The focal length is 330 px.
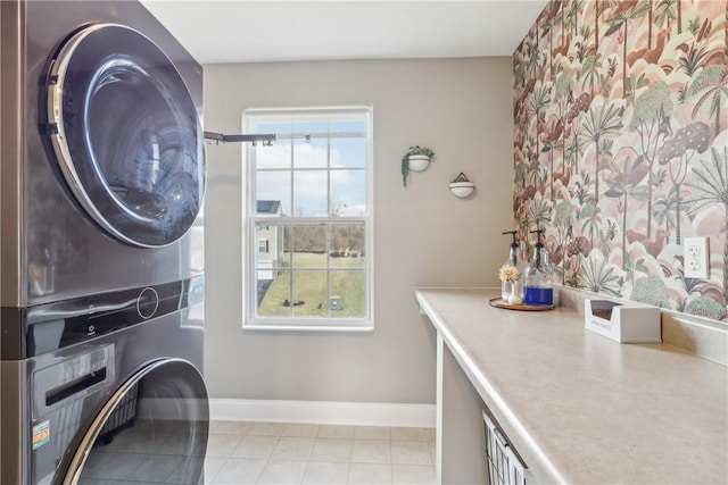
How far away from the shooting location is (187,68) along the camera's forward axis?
109cm

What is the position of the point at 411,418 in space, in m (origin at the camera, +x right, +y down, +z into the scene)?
(0.31, 1.15, 2.16)

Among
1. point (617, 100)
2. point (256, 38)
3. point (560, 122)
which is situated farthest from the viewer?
point (256, 38)

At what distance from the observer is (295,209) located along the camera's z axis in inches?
91.7

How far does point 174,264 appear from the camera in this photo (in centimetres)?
100

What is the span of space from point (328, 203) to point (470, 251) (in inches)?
40.0

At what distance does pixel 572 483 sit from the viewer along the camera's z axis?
0.42 meters

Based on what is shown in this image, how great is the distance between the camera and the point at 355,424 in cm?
217

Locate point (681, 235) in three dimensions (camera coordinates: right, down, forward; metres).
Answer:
(0.94, -0.02, 0.99)

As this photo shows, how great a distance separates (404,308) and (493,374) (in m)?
1.47

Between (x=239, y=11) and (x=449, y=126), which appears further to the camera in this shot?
(x=449, y=126)

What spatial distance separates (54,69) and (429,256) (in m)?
1.93

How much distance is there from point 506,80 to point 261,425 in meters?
2.79

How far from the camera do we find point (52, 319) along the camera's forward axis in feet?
2.09

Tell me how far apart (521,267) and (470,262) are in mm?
419

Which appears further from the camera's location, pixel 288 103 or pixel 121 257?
pixel 288 103

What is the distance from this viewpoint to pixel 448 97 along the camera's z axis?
2.21 m

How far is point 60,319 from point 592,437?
967 millimetres

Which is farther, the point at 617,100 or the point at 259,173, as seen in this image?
the point at 259,173

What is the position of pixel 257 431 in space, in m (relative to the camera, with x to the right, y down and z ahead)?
(-0.68, 1.20, 2.12)

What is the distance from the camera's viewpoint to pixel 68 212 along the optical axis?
667 mm

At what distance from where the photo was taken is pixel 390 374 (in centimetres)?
221

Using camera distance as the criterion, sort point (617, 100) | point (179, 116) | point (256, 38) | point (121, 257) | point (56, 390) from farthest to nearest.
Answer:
point (256, 38) > point (617, 100) > point (179, 116) > point (121, 257) > point (56, 390)
